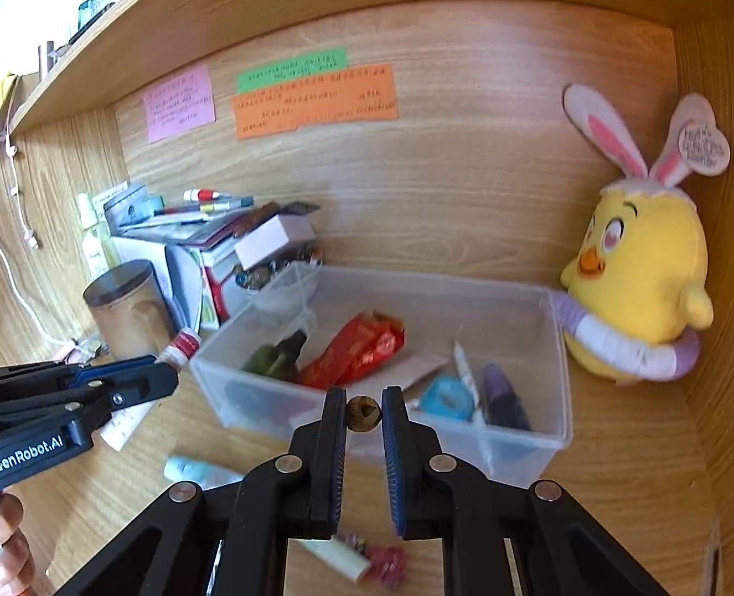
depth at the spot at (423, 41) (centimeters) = 27.5
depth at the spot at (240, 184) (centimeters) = 42.8
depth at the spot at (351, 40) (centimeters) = 29.1
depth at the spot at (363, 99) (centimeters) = 32.9
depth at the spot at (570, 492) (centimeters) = 18.0
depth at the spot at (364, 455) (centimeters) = 22.2
